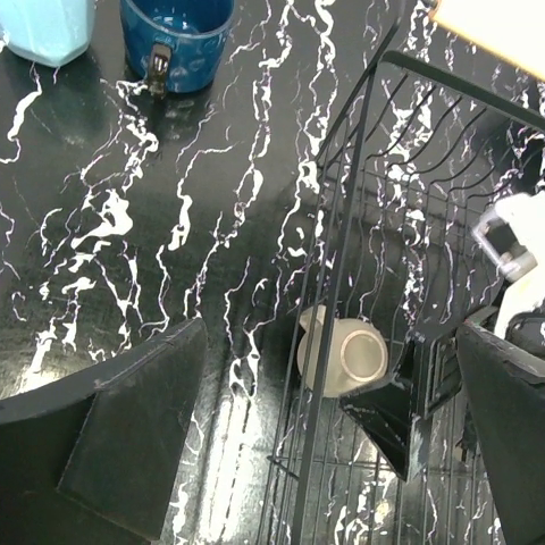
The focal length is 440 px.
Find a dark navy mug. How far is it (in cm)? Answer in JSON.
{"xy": [174, 36], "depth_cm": 33.7}
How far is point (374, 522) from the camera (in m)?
0.399
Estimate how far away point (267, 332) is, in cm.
39.9
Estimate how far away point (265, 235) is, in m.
0.420
